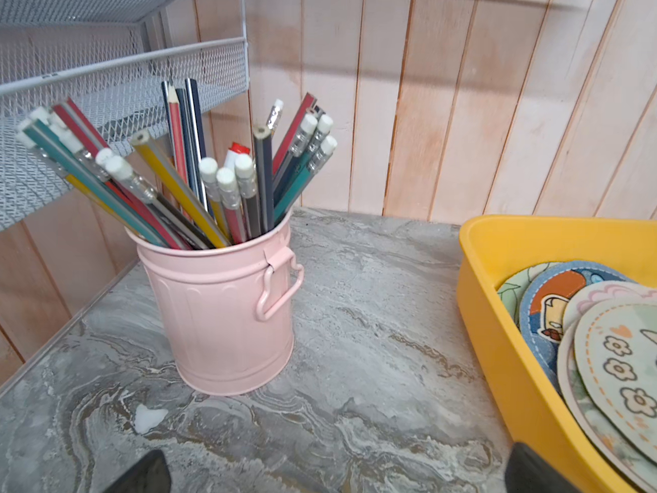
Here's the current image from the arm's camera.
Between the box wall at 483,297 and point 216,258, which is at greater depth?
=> the box wall at 483,297
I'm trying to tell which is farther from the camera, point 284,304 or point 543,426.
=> point 284,304
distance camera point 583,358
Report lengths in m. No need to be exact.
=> ~0.23 m
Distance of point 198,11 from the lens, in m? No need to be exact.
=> ~0.41 m
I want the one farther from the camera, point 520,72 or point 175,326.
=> point 520,72
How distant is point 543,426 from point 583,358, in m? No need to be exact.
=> ~0.10 m
